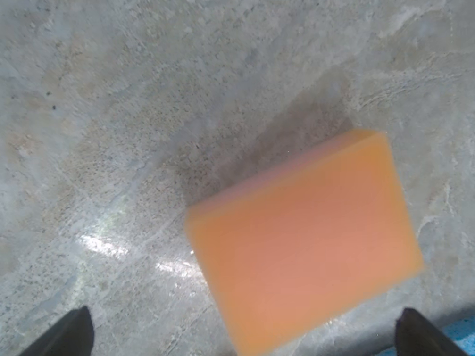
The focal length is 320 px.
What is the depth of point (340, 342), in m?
0.19
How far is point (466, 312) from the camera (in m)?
0.20
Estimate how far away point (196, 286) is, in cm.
17.3
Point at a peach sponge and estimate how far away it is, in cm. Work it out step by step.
Position in the image: (301, 242)
Endpoints: (210, 289), (404, 196)
Size in pixels = √((404 - 210)² + (289 - 196)²) = 215 px
Actual size ≈ 9.9 cm
Distance from the camera = focal length · actual size / size in pixels = 320 · 9.9 / 215 = 14.7 cm
